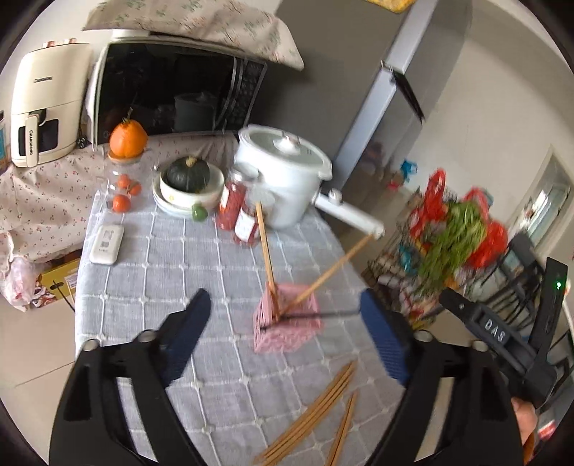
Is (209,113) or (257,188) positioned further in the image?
(209,113)

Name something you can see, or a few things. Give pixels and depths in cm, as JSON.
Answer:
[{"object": "white remote", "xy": [107, 244], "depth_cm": 30.8}, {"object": "green squash", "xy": [188, 179], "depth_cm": 42.2}, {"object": "grey checked tablecloth", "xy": [172, 272], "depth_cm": 35.5}, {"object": "white pot", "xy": [283, 176], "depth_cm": 44.1}, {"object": "pink perforated holder", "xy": [287, 324], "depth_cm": 26.7}, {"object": "microwave", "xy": [172, 89], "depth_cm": 38.8}]

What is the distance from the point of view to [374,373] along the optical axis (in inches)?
13.24

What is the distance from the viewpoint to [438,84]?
2.383 ft

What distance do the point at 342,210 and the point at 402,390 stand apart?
447mm

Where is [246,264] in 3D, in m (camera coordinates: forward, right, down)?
(0.440, -0.081, 0.060)

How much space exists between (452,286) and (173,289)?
67.0cm

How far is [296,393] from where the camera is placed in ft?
0.907

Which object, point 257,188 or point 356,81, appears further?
point 356,81

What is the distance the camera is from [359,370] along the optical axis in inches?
13.23

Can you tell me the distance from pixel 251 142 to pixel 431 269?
521 mm

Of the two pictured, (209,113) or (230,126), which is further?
(230,126)

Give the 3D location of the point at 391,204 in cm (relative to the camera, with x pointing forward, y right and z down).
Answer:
(217.8, 112.9, -31.8)

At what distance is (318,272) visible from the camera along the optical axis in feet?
1.622

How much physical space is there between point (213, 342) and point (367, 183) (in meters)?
0.856

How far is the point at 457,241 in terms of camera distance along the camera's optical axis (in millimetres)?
402

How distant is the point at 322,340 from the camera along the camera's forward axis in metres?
0.368

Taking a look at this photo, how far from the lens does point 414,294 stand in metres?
0.566
